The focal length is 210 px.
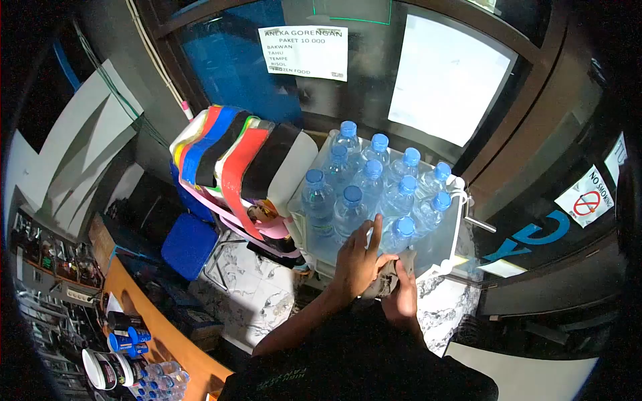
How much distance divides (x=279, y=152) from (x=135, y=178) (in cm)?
285.3

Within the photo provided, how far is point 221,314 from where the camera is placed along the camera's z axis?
1.28 m

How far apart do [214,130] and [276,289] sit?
1.26m

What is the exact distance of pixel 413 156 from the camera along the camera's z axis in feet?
1.12

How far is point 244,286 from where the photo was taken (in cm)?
143.3

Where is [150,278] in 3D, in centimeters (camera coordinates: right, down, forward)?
(-132.8, 53.6, 114.8)

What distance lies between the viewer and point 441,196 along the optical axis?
0.30 meters

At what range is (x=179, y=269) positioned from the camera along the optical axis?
44.39 inches

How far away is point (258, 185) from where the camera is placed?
356mm

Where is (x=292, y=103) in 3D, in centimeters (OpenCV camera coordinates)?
(-12.9, -51.6, 88.7)

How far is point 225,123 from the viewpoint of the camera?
42.6 centimetres

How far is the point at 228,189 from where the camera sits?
0.37 m

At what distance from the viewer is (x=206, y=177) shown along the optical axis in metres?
0.39

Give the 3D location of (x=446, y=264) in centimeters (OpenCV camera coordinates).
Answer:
(23.3, 9.8, 31.5)

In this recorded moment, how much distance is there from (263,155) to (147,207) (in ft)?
7.75

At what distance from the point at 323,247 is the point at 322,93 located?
1.87 m

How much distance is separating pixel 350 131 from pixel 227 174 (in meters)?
0.25

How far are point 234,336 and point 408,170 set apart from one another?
5.203 feet
